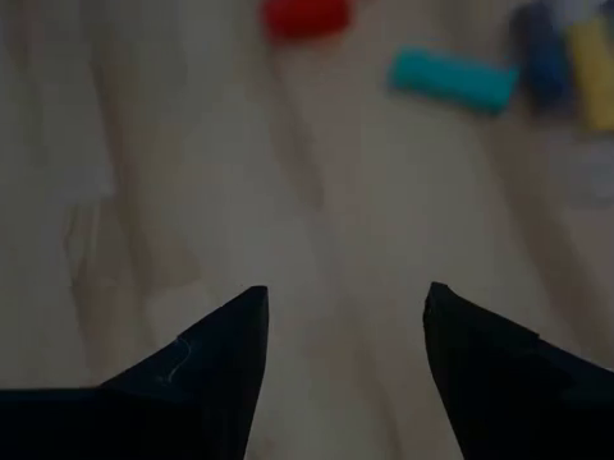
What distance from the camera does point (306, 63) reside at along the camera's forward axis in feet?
0.982

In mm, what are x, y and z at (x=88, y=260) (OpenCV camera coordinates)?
(-152, 21, 290)

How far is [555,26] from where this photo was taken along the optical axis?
0.267 meters

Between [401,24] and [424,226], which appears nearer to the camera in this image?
[424,226]

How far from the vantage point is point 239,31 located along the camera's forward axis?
1.017 ft

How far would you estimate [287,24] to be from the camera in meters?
0.283

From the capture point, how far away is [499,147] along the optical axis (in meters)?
0.273

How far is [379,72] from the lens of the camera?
0.292 m

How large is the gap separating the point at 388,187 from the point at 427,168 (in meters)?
0.029

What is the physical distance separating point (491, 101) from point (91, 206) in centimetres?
28.3

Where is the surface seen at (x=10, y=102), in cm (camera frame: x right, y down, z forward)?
(-23.0, -9.9, 32.1)

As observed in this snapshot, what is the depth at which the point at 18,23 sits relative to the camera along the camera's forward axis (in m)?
0.334

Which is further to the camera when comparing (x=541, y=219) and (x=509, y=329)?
(x=541, y=219)

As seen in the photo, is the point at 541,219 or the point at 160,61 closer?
the point at 541,219

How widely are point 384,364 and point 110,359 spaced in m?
0.180

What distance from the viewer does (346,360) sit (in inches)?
10.20

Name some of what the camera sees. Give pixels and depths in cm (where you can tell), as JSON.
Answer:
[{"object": "red block", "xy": [305, 15]}, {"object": "cyan block", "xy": [452, 77], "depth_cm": 27.0}]

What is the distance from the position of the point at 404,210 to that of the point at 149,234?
0.175 m
